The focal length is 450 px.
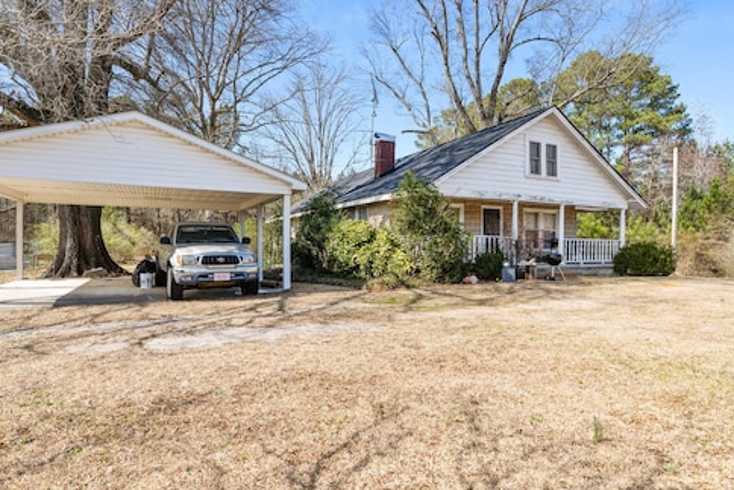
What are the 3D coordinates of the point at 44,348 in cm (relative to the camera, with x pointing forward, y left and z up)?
(547, 393, -127)

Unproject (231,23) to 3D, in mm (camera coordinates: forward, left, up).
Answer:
(20579, 6027, 9801)

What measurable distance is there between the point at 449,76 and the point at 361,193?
53.7ft

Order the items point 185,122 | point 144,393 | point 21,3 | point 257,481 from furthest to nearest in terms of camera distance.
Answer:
point 185,122 > point 21,3 > point 144,393 > point 257,481

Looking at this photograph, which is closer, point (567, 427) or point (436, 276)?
point (567, 427)

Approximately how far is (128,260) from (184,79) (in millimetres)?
12062

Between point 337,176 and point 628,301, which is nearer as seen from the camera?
point 628,301

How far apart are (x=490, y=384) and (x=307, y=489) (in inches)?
84.8

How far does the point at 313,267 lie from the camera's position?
16107mm

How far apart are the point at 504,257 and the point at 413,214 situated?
3.73 metres

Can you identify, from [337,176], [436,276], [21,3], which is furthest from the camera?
[337,176]

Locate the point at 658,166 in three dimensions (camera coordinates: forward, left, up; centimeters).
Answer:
(3388, -2215, 590)

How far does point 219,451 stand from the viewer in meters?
2.76

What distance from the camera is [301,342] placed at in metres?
5.66

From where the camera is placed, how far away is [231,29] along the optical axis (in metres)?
20.8

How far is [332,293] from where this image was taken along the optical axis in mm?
11178

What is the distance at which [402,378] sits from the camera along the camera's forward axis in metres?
4.13

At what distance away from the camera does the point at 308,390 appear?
3.81 meters

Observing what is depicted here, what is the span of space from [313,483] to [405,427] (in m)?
0.88

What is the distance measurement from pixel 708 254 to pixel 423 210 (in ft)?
43.1

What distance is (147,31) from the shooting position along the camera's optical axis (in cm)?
895

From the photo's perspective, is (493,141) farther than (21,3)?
Yes

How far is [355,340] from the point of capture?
5.73 m
